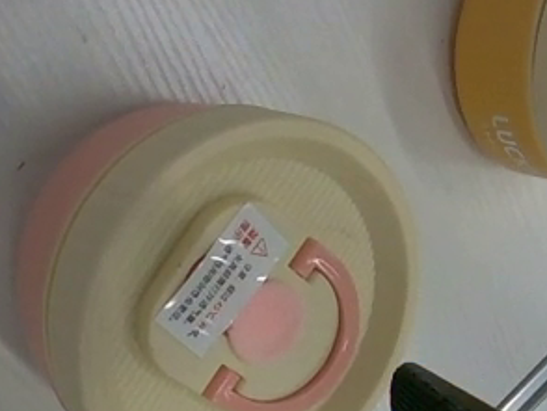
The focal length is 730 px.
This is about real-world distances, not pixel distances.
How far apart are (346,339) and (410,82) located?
12.5 centimetres

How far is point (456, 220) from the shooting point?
339 mm

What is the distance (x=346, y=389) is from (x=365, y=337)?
18 mm

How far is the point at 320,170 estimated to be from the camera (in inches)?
8.34

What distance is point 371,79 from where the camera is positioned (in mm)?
294

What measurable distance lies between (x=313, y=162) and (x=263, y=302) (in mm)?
41

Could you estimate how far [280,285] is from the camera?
0.20m

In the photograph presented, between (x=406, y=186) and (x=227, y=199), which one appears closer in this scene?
(x=227, y=199)

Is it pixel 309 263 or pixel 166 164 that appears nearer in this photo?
pixel 166 164

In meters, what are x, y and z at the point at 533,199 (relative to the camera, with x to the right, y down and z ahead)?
(0.121, -0.002, 0.365)

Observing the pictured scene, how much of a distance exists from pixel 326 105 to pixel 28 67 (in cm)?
11.5

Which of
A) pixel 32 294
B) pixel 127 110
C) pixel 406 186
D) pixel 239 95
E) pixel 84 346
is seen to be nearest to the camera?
pixel 84 346

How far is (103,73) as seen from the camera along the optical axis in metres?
0.23

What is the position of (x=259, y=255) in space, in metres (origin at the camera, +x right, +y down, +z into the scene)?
(-0.004, 0.014, 0.199)

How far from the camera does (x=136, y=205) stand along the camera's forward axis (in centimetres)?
17.7

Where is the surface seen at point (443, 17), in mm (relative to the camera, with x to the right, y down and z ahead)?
(66, -73, 308)

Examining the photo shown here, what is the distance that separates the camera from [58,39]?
0.22 m

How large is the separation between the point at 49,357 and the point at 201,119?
7.6 centimetres

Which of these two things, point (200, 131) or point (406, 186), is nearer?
point (200, 131)

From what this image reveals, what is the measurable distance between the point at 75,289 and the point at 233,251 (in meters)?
0.04

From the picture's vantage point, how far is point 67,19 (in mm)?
221

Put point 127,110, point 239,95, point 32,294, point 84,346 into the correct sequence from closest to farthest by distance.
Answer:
point 84,346 → point 32,294 → point 127,110 → point 239,95

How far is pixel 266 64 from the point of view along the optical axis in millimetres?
265
